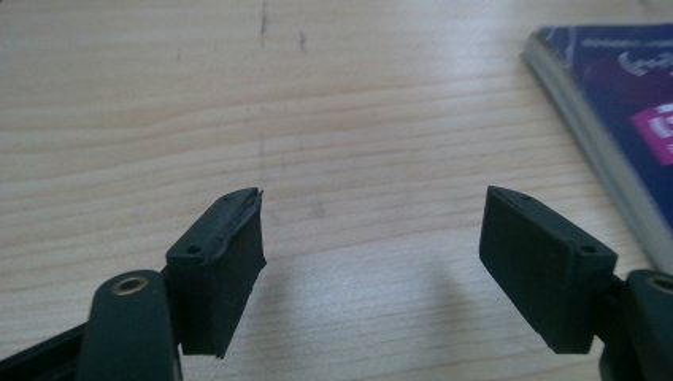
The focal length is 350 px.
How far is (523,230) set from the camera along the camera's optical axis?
80 mm

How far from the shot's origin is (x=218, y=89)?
0.163 meters

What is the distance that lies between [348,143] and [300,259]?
2.14 inches

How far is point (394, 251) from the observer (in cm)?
12.3

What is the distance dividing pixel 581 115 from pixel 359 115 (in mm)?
93

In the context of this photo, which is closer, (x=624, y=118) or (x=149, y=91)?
(x=624, y=118)

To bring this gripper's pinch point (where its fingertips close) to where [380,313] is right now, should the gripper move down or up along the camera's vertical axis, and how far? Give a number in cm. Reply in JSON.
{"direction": "down", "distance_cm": 3.3}

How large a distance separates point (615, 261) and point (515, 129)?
0.102 m

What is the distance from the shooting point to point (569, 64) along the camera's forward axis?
151 mm

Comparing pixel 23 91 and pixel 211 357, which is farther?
pixel 23 91

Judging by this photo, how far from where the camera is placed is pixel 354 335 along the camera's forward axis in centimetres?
10.9

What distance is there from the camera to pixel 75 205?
0.130 m

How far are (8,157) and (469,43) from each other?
0.220m

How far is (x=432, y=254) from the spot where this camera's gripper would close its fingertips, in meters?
0.030

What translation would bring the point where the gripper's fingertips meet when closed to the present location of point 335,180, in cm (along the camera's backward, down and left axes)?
(-2.4, -1.2, 1.0)

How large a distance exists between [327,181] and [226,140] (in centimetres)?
4.8

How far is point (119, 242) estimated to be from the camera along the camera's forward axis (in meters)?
0.123

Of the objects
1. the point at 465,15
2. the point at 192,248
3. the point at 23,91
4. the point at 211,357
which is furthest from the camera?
the point at 465,15

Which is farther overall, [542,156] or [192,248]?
[542,156]

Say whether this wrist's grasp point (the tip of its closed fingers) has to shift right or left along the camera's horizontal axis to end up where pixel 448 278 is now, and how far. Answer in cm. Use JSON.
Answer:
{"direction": "right", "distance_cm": 2.9}

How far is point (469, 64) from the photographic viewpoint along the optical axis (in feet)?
0.573

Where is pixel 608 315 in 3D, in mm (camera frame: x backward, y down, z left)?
(-63, 23, -50)

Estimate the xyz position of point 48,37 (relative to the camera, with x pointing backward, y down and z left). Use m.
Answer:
(-0.181, -0.081, 0.153)

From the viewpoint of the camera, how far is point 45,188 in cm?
13.4

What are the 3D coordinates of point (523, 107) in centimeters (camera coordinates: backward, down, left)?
(-16.0, -3.9, -8.7)

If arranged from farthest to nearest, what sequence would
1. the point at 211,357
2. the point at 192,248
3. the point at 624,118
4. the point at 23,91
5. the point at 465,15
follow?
the point at 465,15 > the point at 23,91 > the point at 624,118 > the point at 211,357 > the point at 192,248

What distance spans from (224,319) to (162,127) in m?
0.110
